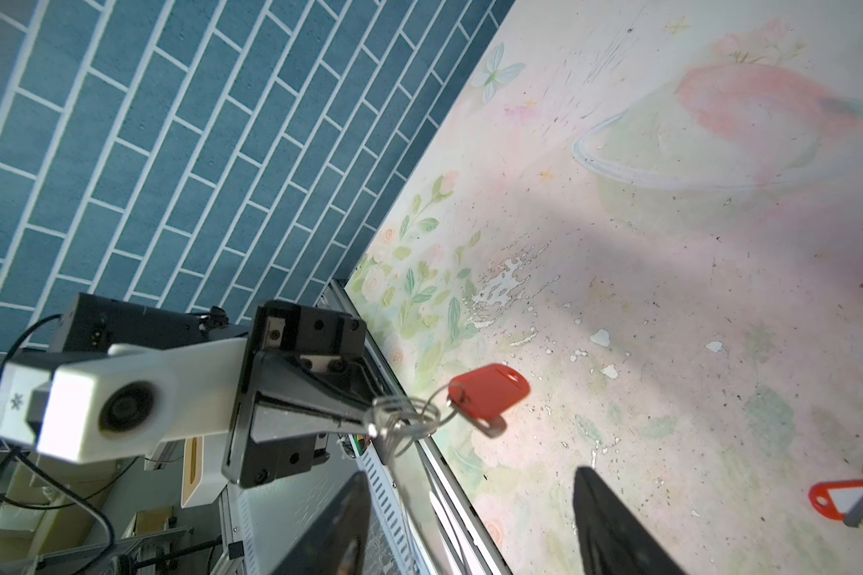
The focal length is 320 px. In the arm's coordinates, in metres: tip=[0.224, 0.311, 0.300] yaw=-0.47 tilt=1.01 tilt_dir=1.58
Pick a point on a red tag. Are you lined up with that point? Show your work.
Red tag: pixel (822, 496)
Where the gripper would land if lowered straight down: (641, 453)
Gap right in the picture ~ 0.118 m
Gap up in the picture ~ -0.027 m
Picture right, in the arm's axes = (cos(yaw), sin(yaw)) = (cos(-0.47), sin(-0.47)) = (0.892, -0.453)
Picture up, in the arm's axes = (-sin(yaw), cos(yaw)) = (0.453, 0.892)
Move = gap right * picture right + gap up * picture up = 0.118 * (0.892, -0.453) + (-0.027) * (0.453, 0.892) = (0.093, -0.078) m
Target = tip + move = (0.224, 0.311) + (0.093, -0.078) = (0.317, 0.233) m
Distance to move = sqrt(0.093**2 + (-0.078)**2) = 0.121 m
Lined up (within 0.02 m)? 0.121 >= 0.02, so no
